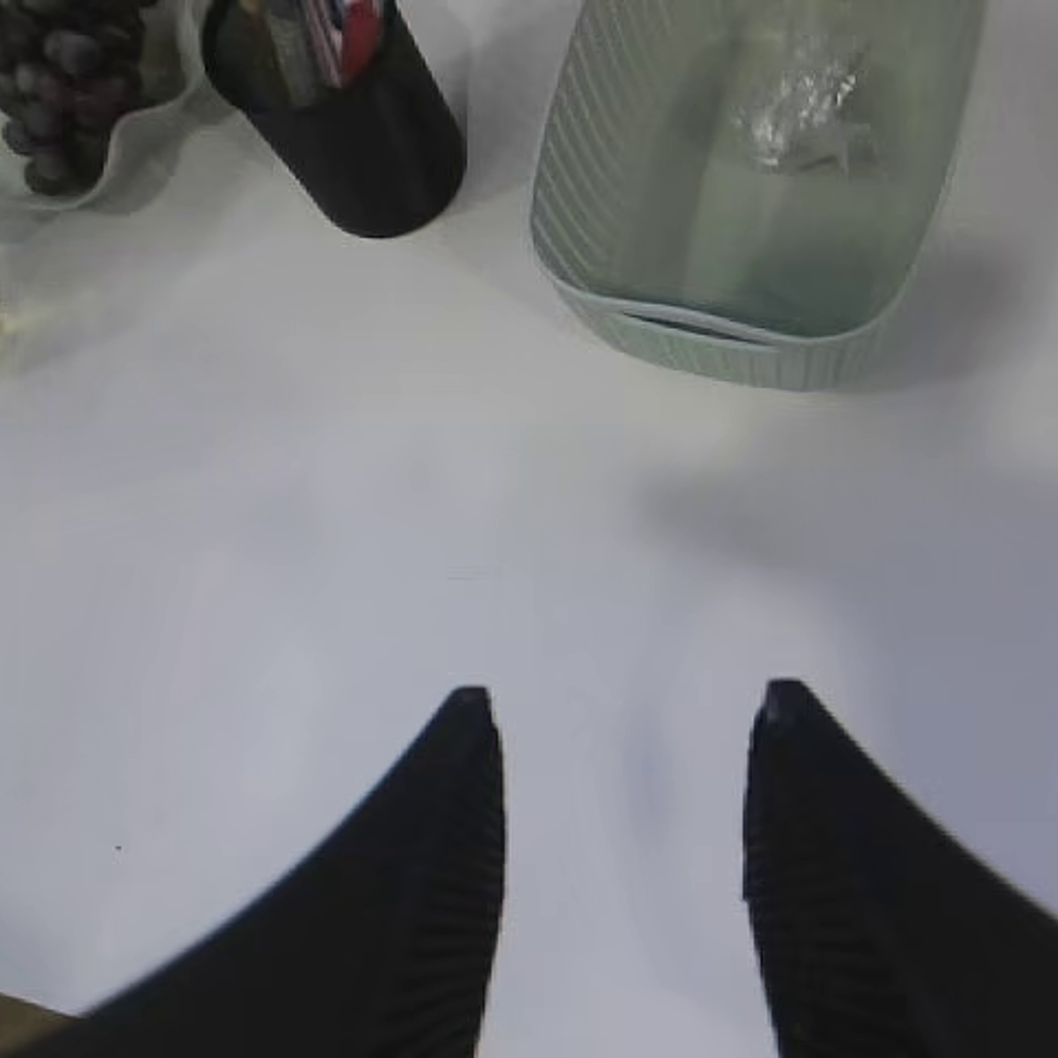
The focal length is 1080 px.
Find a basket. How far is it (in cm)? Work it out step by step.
Pixel: (715, 265)
Endpoints: (547, 123), (934, 208)
Span in the image = √((934 − 547)² + (208 − 123)²) = 396 px
True span ≈ 17.4 cm
Depth = focal length × true span / span in the image = 1080 × 17.4 / 396 = 47.5 cm
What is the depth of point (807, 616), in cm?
44.4
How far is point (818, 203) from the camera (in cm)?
49.2
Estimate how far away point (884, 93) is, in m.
0.49
